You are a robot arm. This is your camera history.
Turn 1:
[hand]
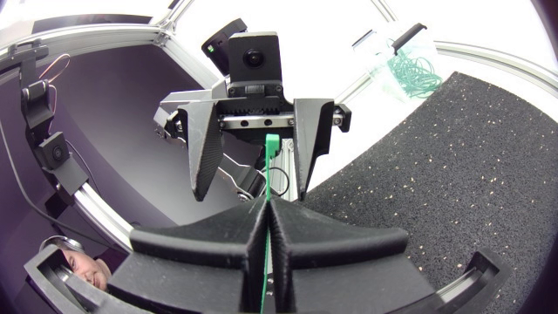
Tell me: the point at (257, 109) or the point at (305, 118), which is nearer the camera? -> the point at (305, 118)
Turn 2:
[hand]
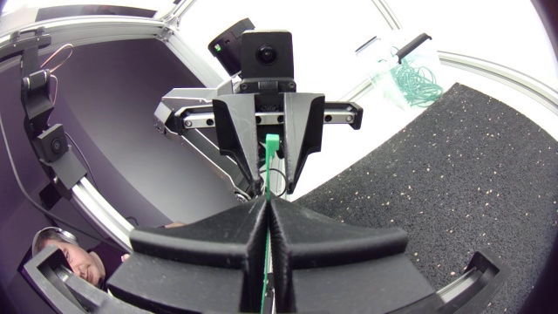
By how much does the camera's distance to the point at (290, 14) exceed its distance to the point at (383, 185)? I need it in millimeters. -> approx. 310 millimeters
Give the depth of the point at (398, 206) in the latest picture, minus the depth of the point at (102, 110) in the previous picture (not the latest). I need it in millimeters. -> -848 millimeters
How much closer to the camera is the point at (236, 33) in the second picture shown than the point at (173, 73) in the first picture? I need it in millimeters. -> 1507 millimeters
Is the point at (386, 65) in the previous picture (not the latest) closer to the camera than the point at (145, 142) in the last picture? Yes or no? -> yes
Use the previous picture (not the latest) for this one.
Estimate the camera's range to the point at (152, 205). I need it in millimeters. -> approx. 1208 millimeters
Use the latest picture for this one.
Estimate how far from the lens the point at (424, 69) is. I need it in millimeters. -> approx. 334 millimeters
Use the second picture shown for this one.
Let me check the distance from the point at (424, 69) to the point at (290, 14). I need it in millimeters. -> approx. 541 millimeters
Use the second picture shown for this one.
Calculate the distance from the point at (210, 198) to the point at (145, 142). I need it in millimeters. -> approx. 704 millimeters
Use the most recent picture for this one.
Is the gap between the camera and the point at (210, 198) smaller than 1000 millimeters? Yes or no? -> no
